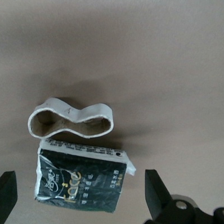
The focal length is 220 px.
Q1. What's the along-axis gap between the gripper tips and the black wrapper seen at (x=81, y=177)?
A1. 0.015 meters

